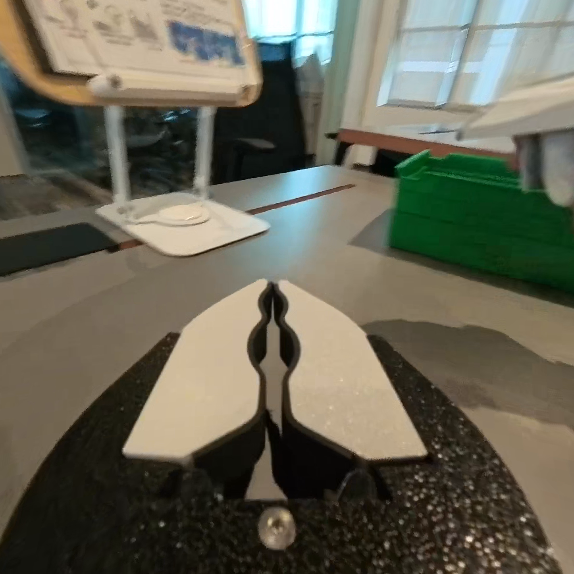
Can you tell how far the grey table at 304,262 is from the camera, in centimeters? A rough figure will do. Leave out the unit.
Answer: 39
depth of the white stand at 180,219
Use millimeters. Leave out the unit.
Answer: 450
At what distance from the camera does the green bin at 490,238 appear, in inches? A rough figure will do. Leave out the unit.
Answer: 15
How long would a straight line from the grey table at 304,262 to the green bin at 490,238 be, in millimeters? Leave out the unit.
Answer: 216
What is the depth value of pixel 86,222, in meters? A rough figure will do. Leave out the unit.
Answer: 0.44
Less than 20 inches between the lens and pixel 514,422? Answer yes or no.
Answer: Yes
